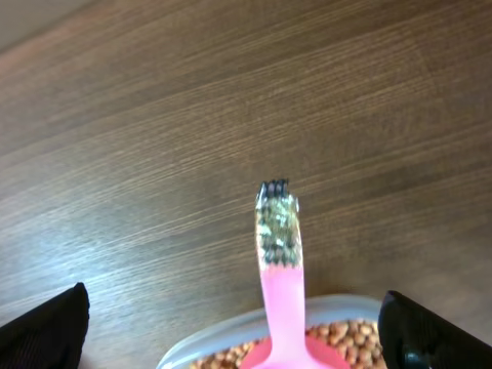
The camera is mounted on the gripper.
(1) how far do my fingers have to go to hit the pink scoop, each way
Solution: right 28 mm / down 77 mm / forward 46 mm
